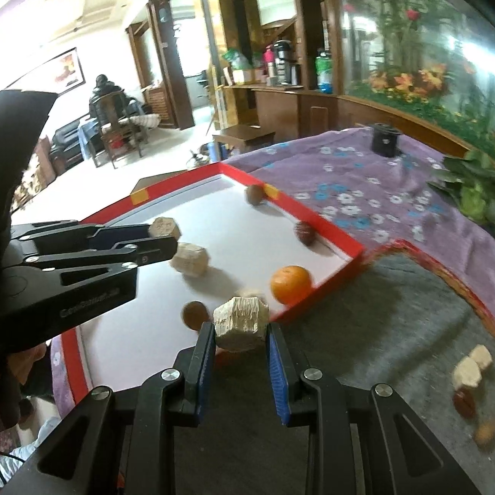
The distance between the lens and the grey mat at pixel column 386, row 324 is 0.16 meters.
For the pale faceted block, the width is 0.03 meters.
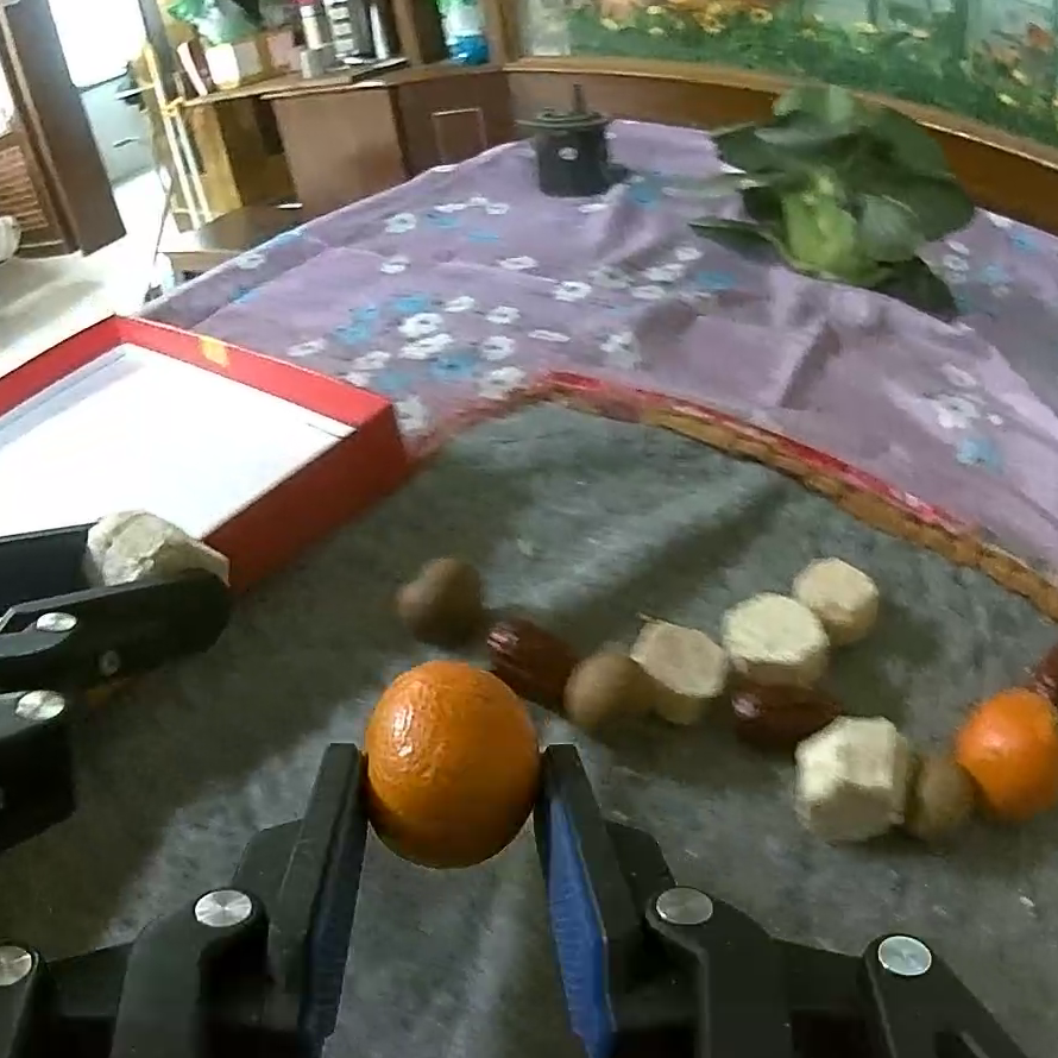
The distance between the lens and the orange is 0.10 meters.
For the orange, the width is 0.03 meters.
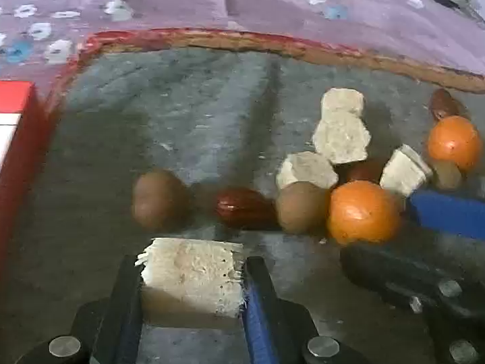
The distance between the lens and the pale chunk is 0.11 meters.
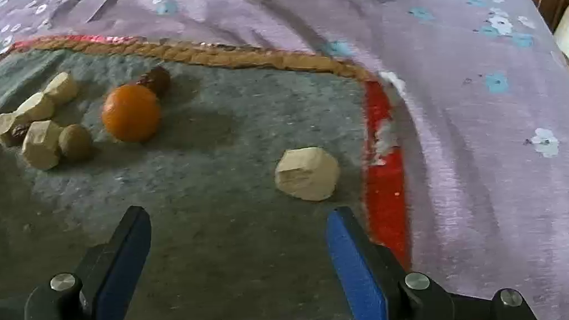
The distance between the lens and the lone beige block is 0.15 meters.
